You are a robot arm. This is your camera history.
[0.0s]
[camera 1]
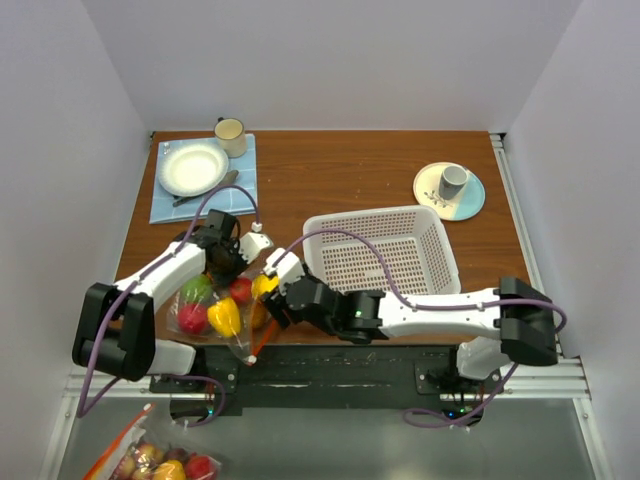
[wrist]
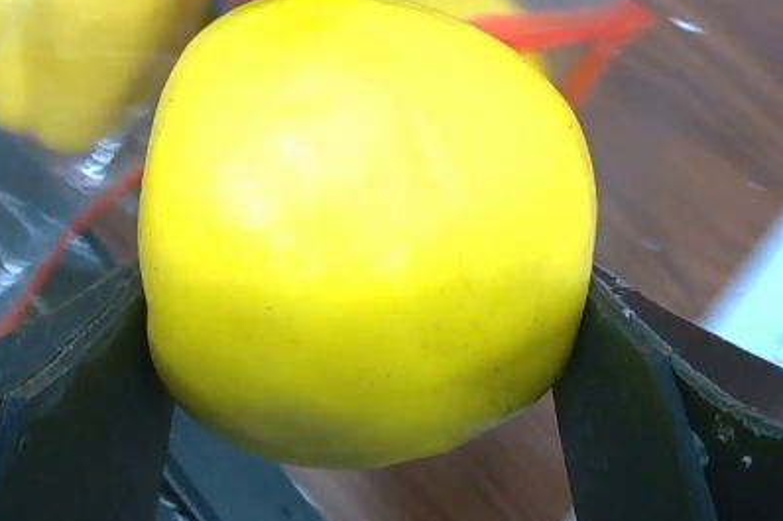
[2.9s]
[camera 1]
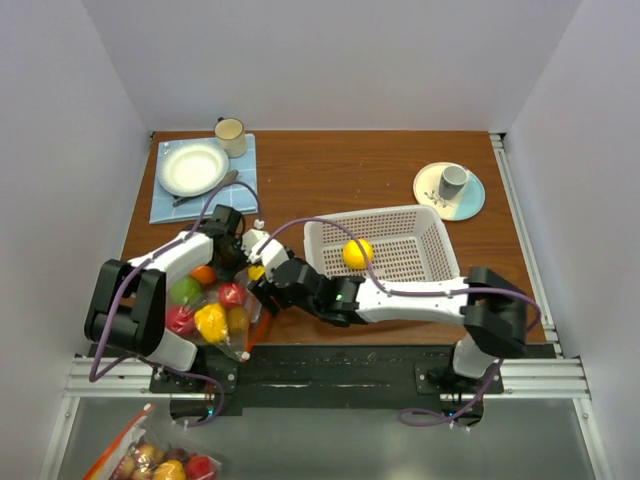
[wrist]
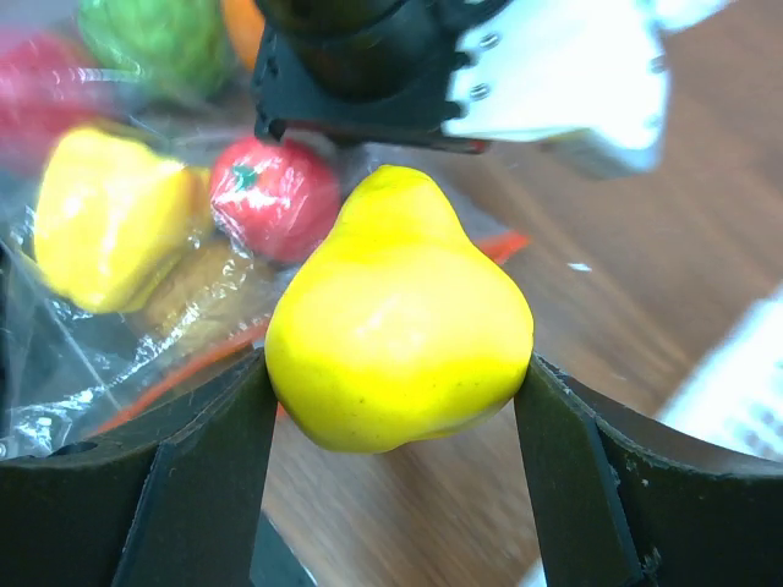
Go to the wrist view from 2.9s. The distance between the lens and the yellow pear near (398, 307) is 11 cm.
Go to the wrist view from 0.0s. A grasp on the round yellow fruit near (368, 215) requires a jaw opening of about 7 cm.
